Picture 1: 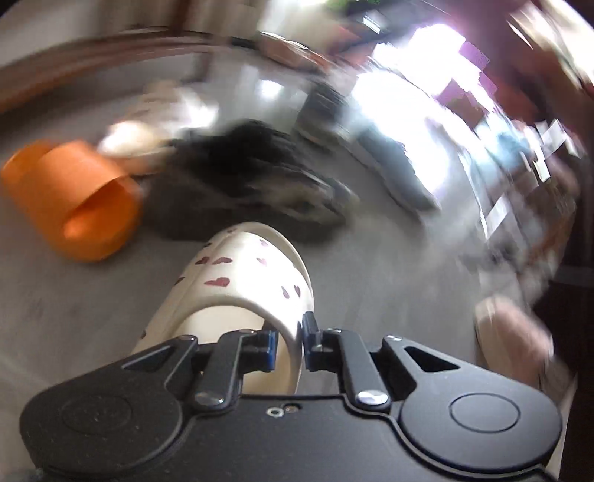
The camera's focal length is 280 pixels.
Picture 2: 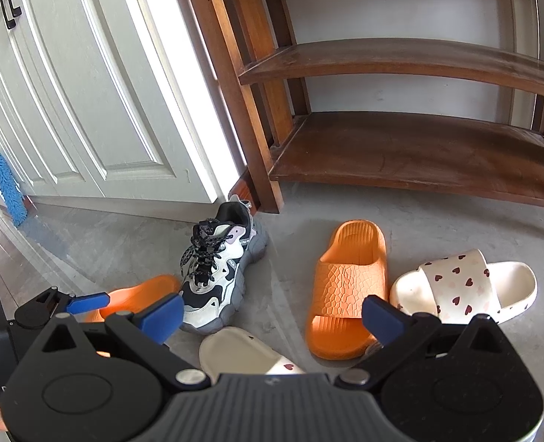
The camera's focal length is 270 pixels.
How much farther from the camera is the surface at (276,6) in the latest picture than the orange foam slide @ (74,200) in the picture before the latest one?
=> 31.1 cm
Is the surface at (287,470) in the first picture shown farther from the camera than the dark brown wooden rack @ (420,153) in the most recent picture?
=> no
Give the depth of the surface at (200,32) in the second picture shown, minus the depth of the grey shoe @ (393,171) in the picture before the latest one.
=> -13.5 cm
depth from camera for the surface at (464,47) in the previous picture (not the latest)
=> 219.3 cm
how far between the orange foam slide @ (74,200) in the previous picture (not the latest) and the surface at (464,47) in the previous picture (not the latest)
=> 392.1 cm
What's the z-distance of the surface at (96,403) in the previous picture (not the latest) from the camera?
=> 4.7 cm
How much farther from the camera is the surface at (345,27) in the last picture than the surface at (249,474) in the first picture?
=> 46.5 cm
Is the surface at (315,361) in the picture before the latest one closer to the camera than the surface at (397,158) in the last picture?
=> yes
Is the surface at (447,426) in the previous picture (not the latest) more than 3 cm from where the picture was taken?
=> yes
